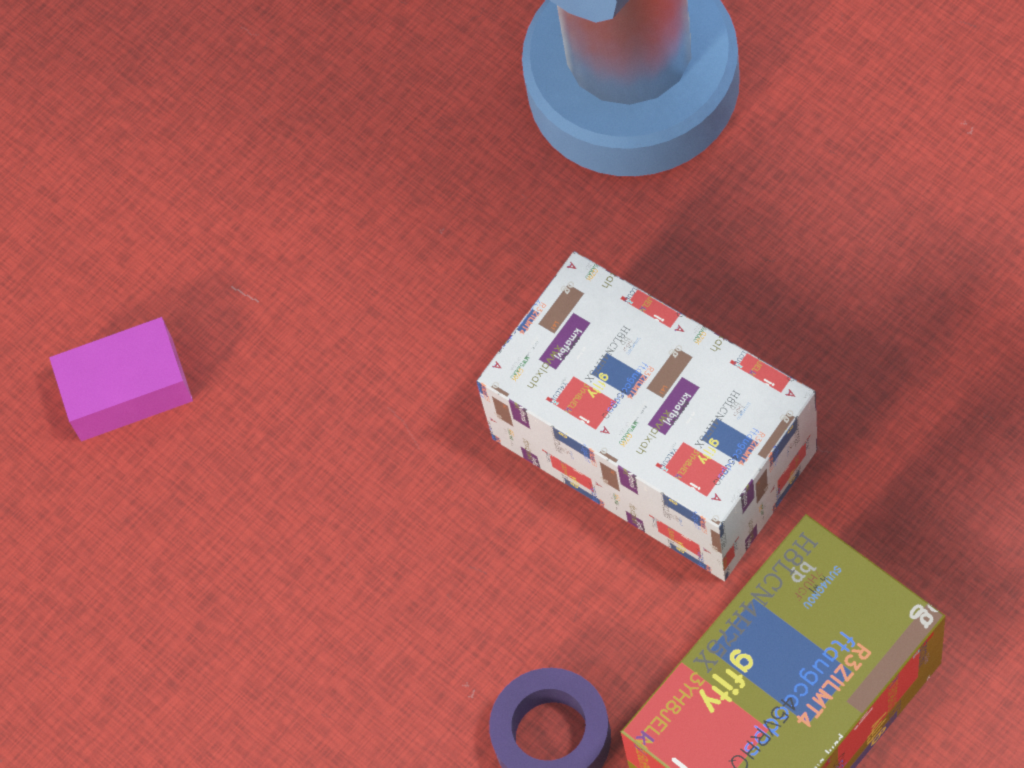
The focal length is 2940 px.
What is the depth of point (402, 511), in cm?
132.3
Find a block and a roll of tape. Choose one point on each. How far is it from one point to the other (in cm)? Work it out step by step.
Block: at (120, 379), depth ≈ 133.9 cm
Roll of tape: at (544, 692), depth ≈ 126.5 cm
Difference in the image plane ≈ 23.5 cm
Depth difference = 133.9 − 126.5 = 7.4 cm
Straight-line distance = √(difference in the image plane² + depth difference²) = √(23.5² + 7.4²) = 24.6 cm
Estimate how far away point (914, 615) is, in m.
1.212
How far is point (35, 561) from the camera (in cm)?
133.1
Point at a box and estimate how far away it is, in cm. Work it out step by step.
Position in the image: (650, 414)
Edge pixels: (515, 330), (784, 495)
Size in the image = √((784 − 515)² + (495 − 330)²) = 316 px
Actual size ≈ 13.9 cm
Depth = focal length × actual size / size in the image = 2940 × 13.9 / 316 = 129.3 cm
